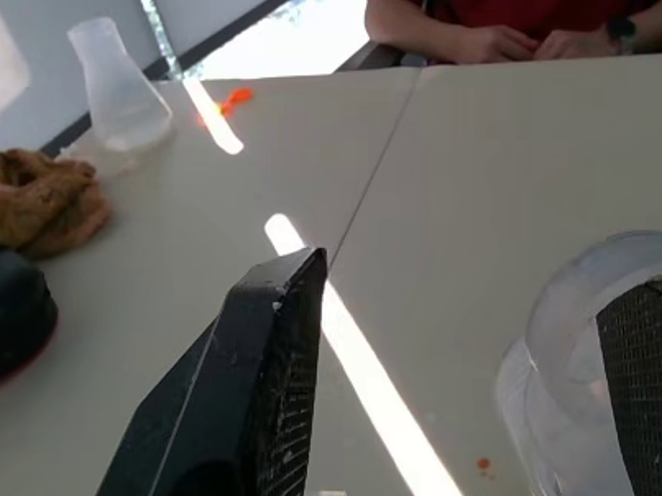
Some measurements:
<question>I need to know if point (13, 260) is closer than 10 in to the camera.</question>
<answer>no</answer>
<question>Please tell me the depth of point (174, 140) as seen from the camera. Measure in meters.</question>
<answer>I'd say 0.77 m.</answer>
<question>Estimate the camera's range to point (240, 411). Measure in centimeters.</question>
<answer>I'd say 7 cm.</answer>
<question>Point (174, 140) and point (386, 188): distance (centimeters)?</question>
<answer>Just about 30 cm.</answer>
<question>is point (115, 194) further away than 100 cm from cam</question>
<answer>no</answer>
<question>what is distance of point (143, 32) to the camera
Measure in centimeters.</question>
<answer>Somewhere near 118 cm.</answer>
